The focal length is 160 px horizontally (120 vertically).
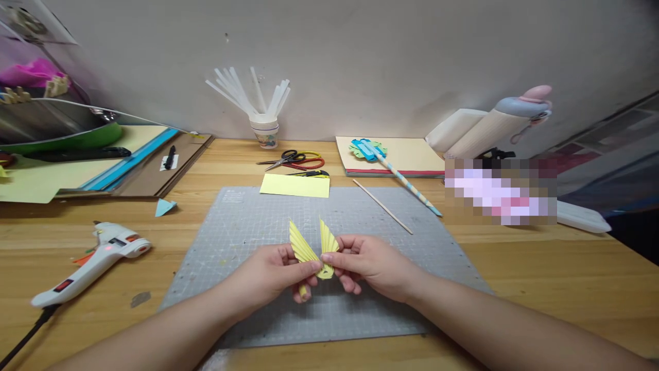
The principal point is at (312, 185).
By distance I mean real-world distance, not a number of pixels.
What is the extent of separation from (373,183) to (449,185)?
18.3cm

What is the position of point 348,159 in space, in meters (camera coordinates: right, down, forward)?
(0.097, -0.093, 0.439)

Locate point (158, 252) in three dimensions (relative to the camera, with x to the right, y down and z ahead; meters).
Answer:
(-0.237, 0.137, 0.252)

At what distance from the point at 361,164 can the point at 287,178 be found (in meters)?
0.199

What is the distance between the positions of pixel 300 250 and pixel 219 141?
48.6 cm

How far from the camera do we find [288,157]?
17.28 inches

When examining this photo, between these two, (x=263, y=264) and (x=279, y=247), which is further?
(x=279, y=247)

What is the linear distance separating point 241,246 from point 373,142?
17.87 inches

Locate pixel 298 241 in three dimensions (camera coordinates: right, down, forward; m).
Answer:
(-0.019, 0.098, 0.216)

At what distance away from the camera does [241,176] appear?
1.265 ft

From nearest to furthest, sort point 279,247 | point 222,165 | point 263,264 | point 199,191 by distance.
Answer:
point 263,264 → point 279,247 → point 199,191 → point 222,165

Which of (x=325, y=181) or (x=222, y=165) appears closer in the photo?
(x=325, y=181)

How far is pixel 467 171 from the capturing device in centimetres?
37.3

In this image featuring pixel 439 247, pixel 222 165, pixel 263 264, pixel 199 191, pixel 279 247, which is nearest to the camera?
pixel 263 264

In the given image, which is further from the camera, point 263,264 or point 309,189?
point 309,189

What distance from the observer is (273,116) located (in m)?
0.390

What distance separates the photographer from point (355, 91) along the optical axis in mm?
401

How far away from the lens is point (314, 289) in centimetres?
22.6

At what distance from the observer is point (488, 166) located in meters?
0.493

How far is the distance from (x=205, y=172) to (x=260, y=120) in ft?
0.693

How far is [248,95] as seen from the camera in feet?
1.281

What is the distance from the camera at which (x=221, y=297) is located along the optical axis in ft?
0.516

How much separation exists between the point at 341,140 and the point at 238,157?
30.6 centimetres
